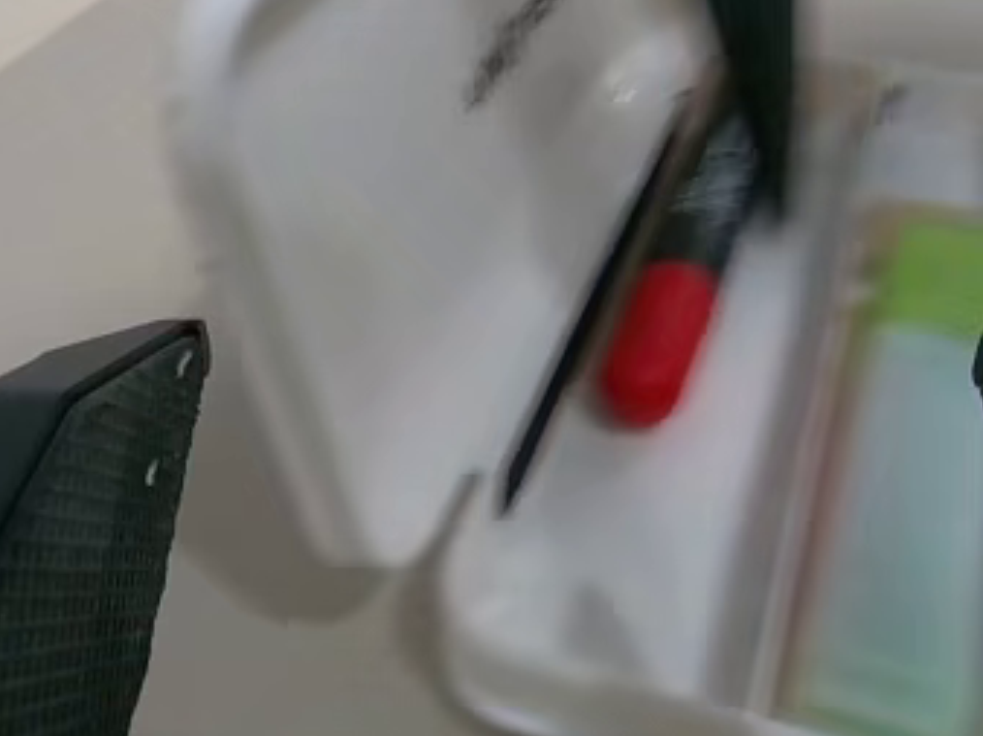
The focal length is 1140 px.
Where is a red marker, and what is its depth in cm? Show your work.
Location: (667, 318)
Endpoints: (651, 259), (718, 287)
Apparent size = √((718 - 651)² + (287 - 259)²) = 73 px
Real size ≈ 1.3 cm
Distance = focal length · real size / apparent size = 1140 · 1.3 / 73 = 20.3 cm
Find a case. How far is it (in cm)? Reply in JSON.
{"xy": [440, 68], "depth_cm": 16.5}
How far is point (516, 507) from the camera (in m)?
0.181
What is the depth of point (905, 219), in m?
0.232
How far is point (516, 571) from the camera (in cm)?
17.1
